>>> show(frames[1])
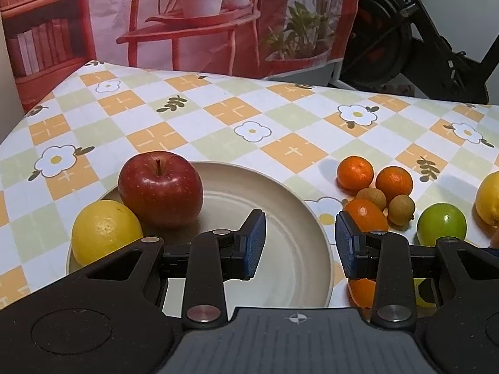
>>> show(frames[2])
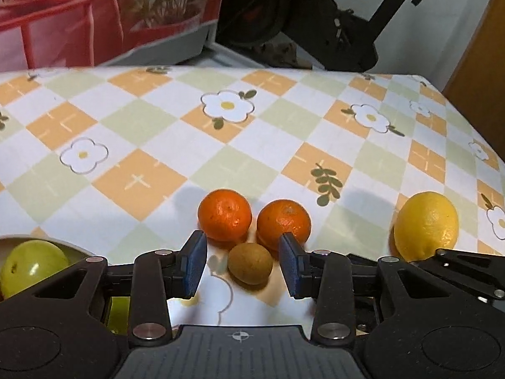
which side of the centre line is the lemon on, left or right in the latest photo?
right

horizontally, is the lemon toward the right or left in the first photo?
left

